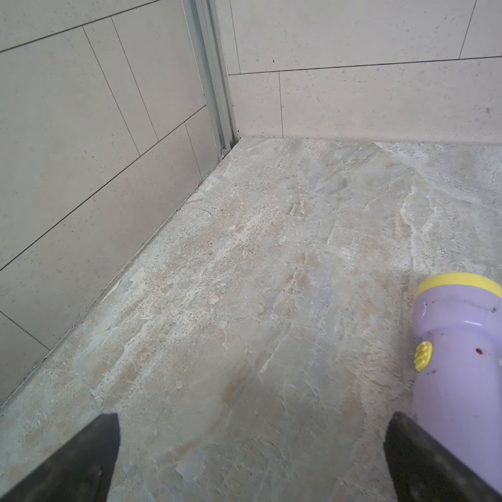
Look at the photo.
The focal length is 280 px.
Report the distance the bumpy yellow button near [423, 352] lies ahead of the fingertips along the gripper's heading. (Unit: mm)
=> Around 52 mm
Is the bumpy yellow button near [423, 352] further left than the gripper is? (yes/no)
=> No
